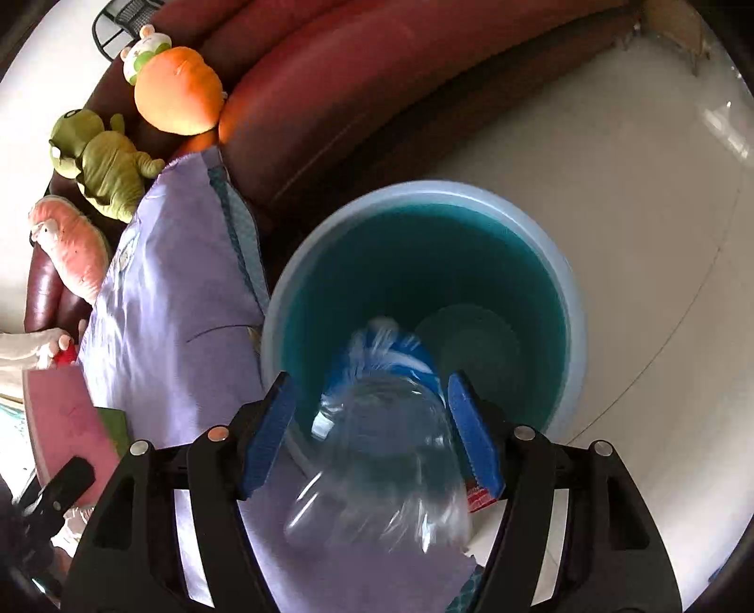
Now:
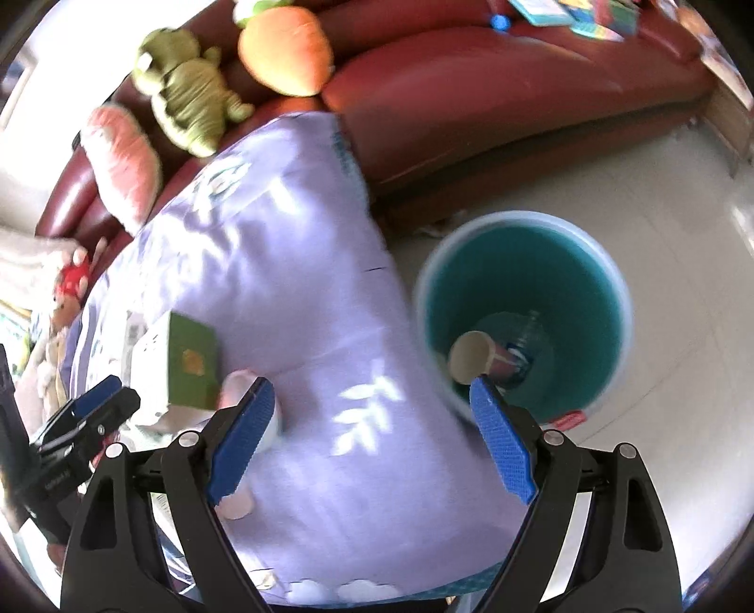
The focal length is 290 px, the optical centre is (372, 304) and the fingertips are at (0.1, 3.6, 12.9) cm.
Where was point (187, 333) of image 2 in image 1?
[105, 423]
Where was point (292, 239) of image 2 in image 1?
[148, 315]
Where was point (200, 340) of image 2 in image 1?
[114, 428]
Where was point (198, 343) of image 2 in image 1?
[112, 431]
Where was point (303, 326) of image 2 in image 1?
[159, 408]
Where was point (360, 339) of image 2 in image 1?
[184, 422]
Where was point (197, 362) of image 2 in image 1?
[113, 449]
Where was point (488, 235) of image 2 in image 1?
[357, 230]
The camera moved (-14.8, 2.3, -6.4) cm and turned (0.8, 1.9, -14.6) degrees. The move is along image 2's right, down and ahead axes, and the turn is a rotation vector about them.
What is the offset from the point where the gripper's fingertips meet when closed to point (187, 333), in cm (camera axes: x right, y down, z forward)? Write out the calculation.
Match in image 1: (105, 423)
Lens distortion: too large to triangulate
Estimated depth ≈ 23.9 cm
Right of the camera ≈ -18.0 cm
Down from the camera ≈ 2.8 cm
Offset = (right, down, depth) − fingertips = (-18.0, 2.8, 23.9) − (0.1, 3.6, 12.9) = (-18.1, -0.8, 11.0) cm
Is that point where the fingertips would close? no
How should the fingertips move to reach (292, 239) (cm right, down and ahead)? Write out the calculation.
Match in image 1: (148, 315)
Lens distortion: too large to triangulate
Estimated depth ≈ 28.8 cm
Right of the camera ≈ -8.4 cm
Down from the camera ≈ -6.7 cm
Offset = (right, down, depth) − fingertips = (-8.4, -6.7, 28.8) − (0.1, 3.6, 12.9) = (-8.5, -10.3, 15.9) cm
Is that point where the fingertips would close? no
